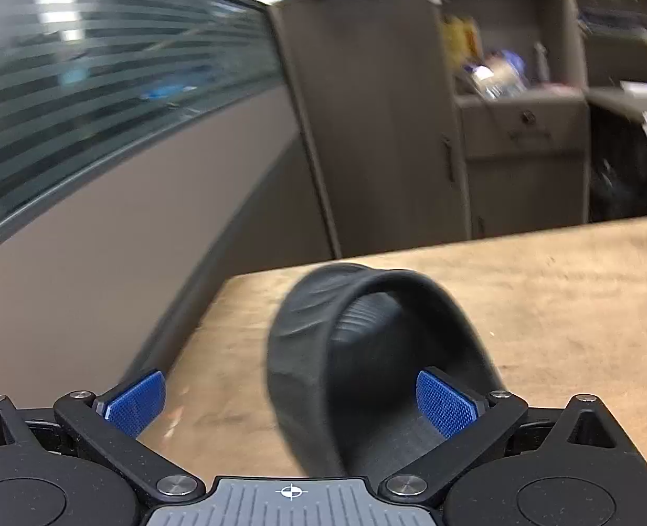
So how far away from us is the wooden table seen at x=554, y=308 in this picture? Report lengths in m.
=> 0.259 meters
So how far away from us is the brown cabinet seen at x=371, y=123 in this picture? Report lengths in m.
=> 0.986 meters
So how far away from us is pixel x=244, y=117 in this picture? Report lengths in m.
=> 0.642 meters
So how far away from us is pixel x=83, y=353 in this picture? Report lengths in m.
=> 0.223 meters
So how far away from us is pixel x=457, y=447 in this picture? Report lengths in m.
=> 0.071 meters
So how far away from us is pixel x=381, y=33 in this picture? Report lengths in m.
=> 0.851 meters
